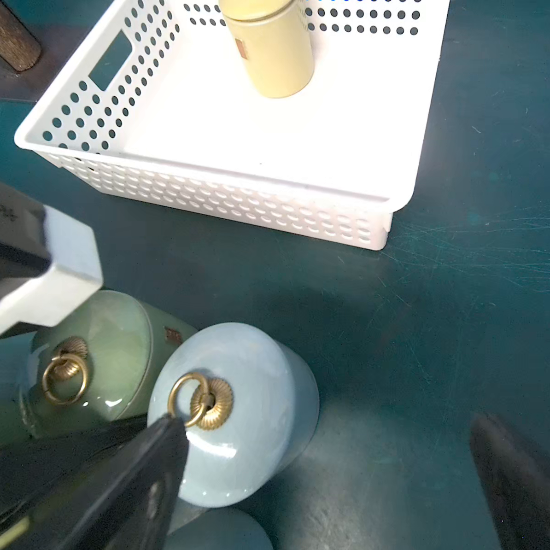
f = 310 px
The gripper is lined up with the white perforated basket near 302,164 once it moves 0.023 m to the left and 0.031 m up.
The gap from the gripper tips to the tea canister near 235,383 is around 0.080 m.
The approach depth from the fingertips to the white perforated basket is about 0.270 m.
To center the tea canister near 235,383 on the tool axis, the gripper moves 0.046 m to the left and 0.035 m down.
